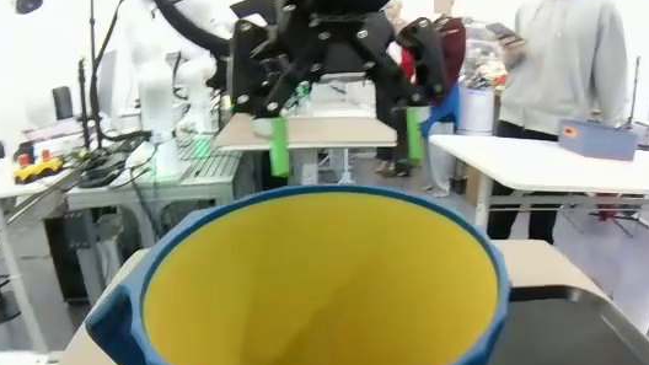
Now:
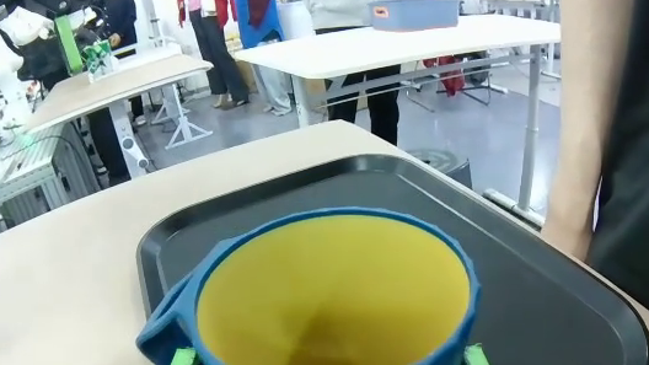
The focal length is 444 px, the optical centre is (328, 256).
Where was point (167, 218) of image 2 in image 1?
hidden
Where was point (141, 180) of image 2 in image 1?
hidden
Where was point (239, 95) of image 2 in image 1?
[402, 166]
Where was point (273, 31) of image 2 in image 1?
[451, 114]
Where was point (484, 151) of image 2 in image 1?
[622, 285]
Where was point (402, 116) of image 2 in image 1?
[554, 232]
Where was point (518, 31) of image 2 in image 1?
out of view
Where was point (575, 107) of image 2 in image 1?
out of view
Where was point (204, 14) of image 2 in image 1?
hidden
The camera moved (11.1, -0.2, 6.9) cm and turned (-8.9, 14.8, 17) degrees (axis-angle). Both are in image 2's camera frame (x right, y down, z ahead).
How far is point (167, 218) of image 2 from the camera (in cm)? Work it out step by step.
In image 1: hidden, so can't triangulate
Depth by eye ≈ 38.1 cm
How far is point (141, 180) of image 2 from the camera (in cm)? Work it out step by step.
In image 1: hidden, so can't triangulate
Depth by eye ≈ 50.9 cm
